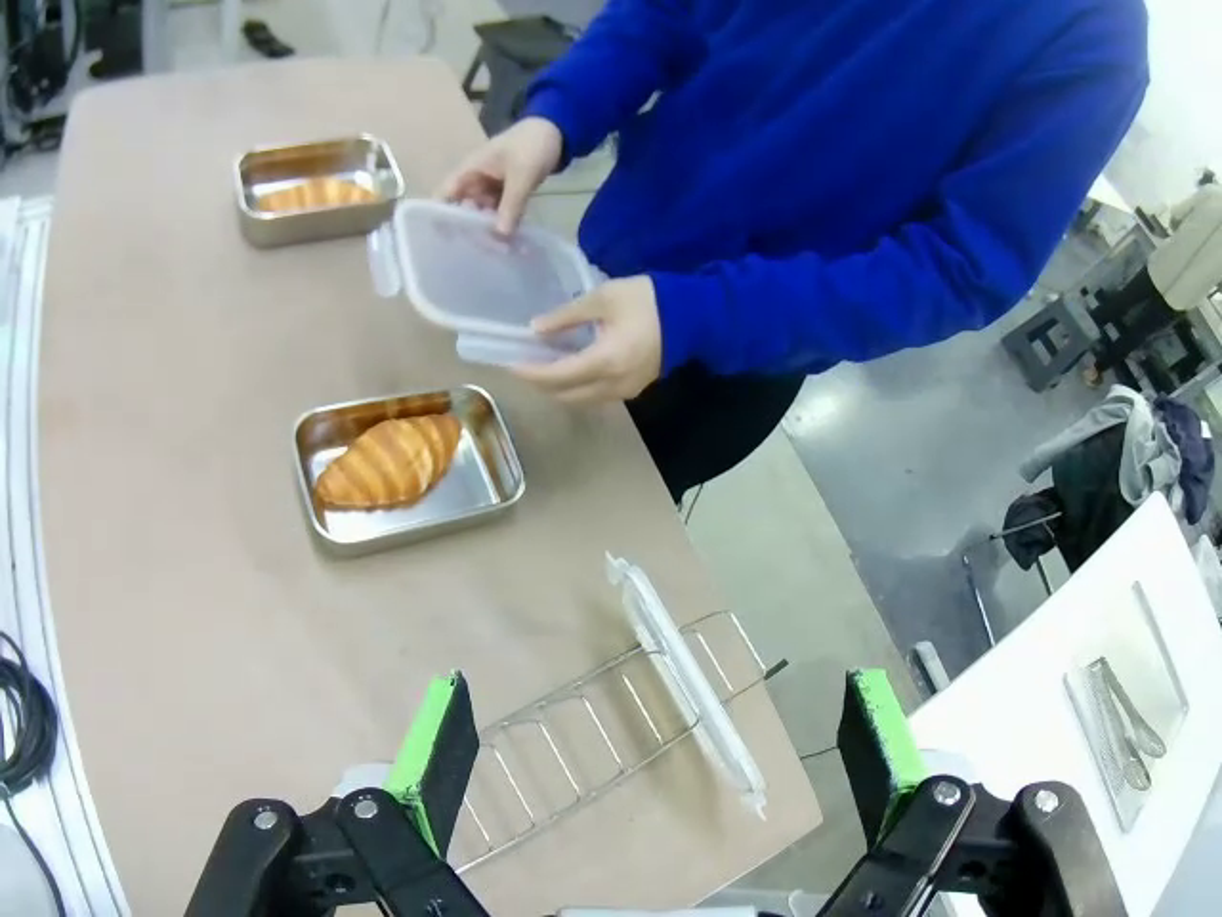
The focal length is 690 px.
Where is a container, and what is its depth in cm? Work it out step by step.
Pixel: (482, 486)
Endpoints: (302, 490), (510, 438)
Size in pixels = √((510 - 302)² + (490 - 438)²) = 214 px
True size ≈ 19.1 cm
Distance = focal length × true size / size in pixels = 690 × 19.1 / 214 = 61.6 cm
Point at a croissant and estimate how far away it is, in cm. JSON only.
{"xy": [316, 191], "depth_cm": 68.0}
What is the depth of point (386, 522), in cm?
58.4
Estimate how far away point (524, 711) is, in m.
0.548
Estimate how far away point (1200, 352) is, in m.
3.619
